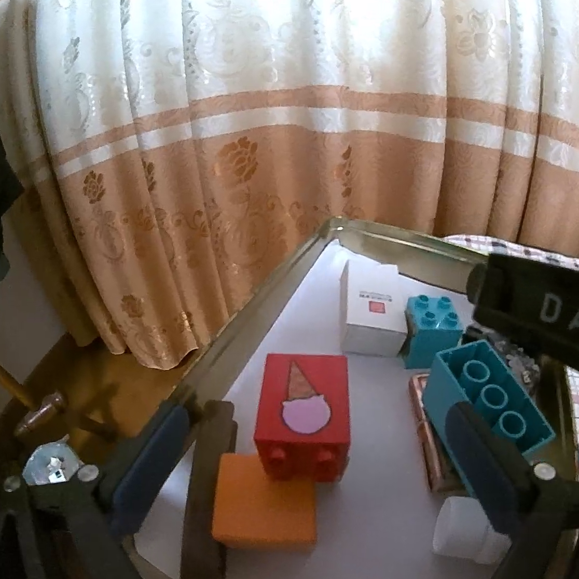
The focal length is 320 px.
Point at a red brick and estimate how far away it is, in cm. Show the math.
Position in the image: (303, 417)
Edge pixels: (257, 416), (349, 419)
Span in pixels = √((349 − 257)² + (419 − 416)²) = 92 px
Real span ≈ 3.1 cm
Depth = focal length × real span ÷ span in pixels = 320 × 3.1 ÷ 92 = 10.8 cm
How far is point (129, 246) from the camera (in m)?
0.655
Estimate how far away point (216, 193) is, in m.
0.477
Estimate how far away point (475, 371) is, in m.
0.136
